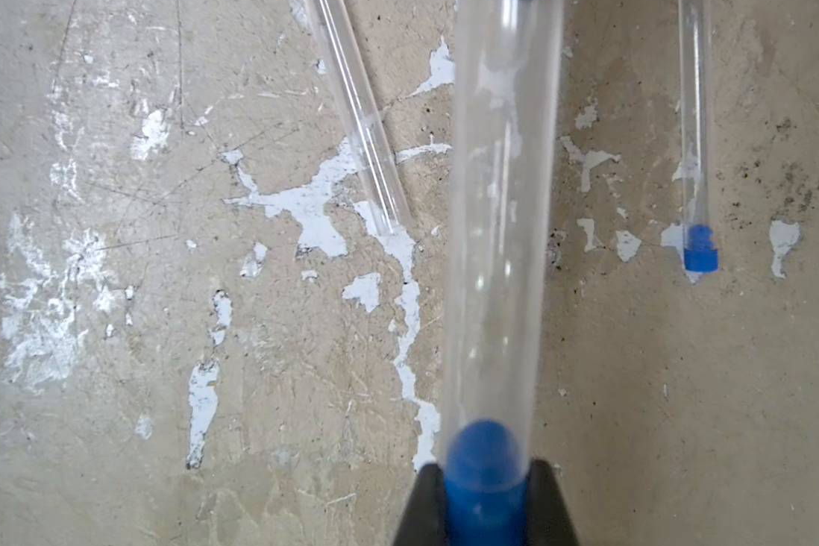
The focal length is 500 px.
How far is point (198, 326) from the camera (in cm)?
20.0
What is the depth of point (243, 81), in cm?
19.5
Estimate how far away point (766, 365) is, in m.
0.283
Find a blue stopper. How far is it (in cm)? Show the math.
Pixel: (486, 462)
Edge pixels: (447, 499), (524, 499)
Size in pixels = 524 - 447 = 77 px
Physical size ≈ 1.3 cm
Depth = focal length * physical size / size in pixels = 500 * 1.3 / 77 = 8.4 cm
